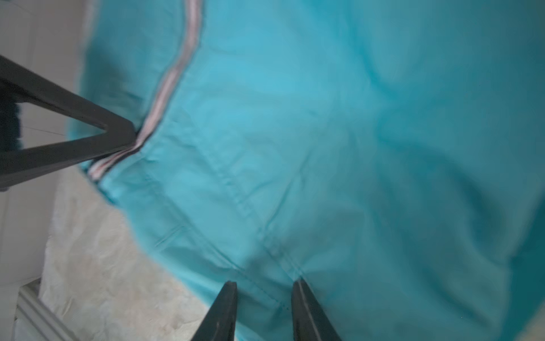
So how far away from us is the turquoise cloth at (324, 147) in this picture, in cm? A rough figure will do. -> 11 cm
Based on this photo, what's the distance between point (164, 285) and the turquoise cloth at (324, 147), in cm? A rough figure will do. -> 32 cm
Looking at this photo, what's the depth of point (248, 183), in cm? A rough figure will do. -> 12 cm
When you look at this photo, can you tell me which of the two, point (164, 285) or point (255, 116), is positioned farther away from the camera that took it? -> point (164, 285)
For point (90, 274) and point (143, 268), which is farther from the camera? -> point (90, 274)
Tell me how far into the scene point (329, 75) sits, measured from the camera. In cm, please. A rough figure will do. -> 11 cm
